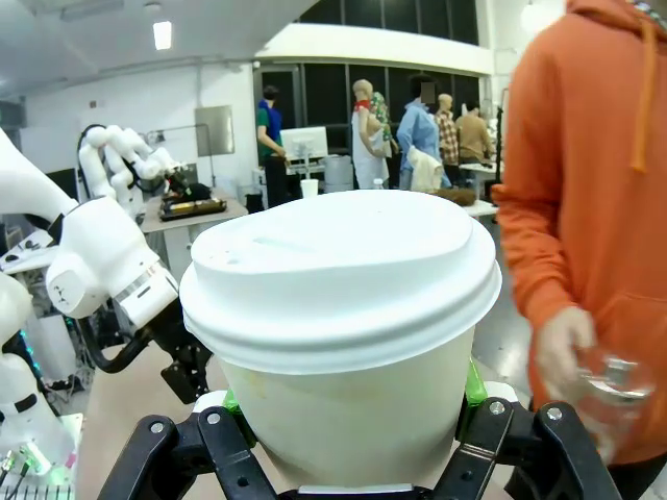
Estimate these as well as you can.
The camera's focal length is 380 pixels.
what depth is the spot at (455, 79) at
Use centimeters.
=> About 670.5 cm.
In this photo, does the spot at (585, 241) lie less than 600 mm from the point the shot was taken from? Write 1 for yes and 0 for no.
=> 1
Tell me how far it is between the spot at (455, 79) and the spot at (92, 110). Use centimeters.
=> About 672.3 cm.
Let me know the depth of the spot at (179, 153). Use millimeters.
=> About 5826 mm.
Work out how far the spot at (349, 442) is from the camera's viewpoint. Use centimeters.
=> About 8.5 cm.
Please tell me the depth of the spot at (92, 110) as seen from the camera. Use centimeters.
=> About 506.4 cm.
